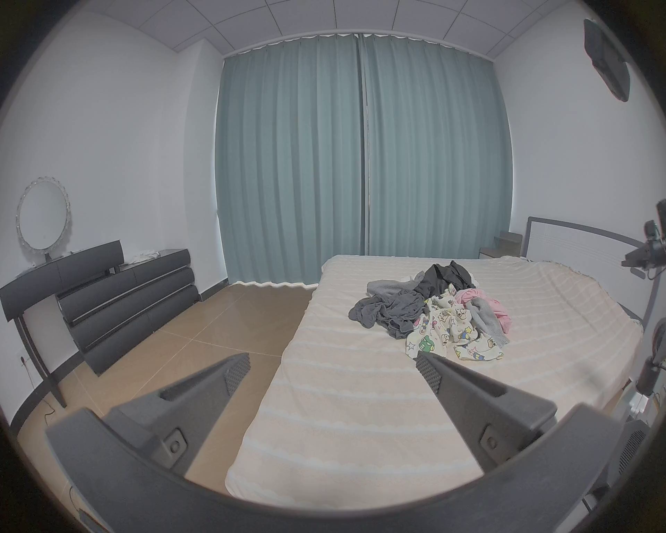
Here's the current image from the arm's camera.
Quick check: how far is point (309, 231) from point (441, 184) in meters?
Roughly 1.39 m

Quick check: how far is point (472, 226) from point (168, 272) in meters?
Roughly 2.95 m

Quick check: how far is point (442, 195) from point (253, 295) in meters?
Roughly 2.14 m

Looking at this photo, what's the depth of point (442, 195) in meters?
Roughly 1.52 m

Judging by depth only, is point (253, 295) nearer to the viewer than point (168, 272)? (yes/no)
No

Point (441, 184) — depth in meters?
Roughly 1.48 m

Estimate how far from the lens point (309, 231) is. (in meters)
Roughly 1.74 m

Less than 0.6 m from the camera: is that where point (267, 125) is? (yes/no)
No

